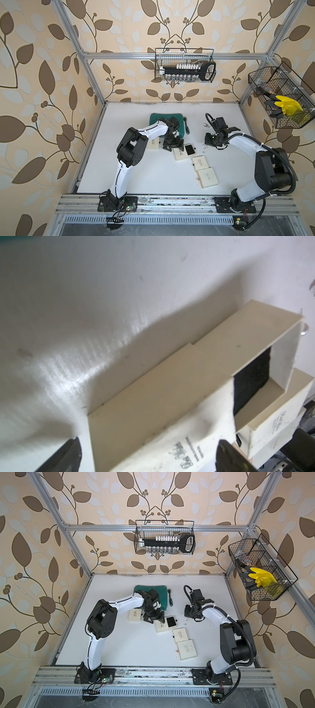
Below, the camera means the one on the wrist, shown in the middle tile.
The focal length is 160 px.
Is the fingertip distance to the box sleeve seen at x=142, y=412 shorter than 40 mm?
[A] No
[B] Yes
[B]
